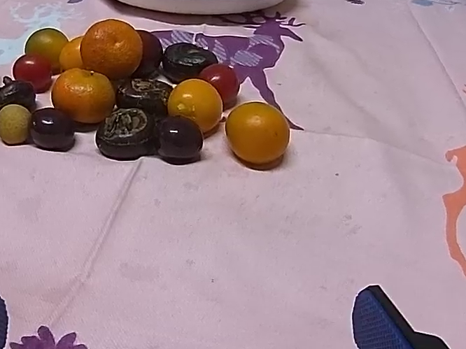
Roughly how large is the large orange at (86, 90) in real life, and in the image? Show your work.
Actual size ≈ 3.5 cm
Opposite edges: (69, 116), (99, 72)
Apparent size = √((99 − 69)² + (116 − 72)²) = 53 px
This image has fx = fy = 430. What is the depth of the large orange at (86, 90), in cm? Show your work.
Depth = focal length × actual size / apparent size = 430 × 3.5 / 53 = 28.4 cm
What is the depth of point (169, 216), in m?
0.225
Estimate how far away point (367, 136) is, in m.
0.282
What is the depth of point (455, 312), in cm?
17.7
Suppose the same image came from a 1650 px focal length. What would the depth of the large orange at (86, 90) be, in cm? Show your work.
Depth = focal length × actual size / apparent size = 1650 × 3.5 / 53 = 109.0 cm
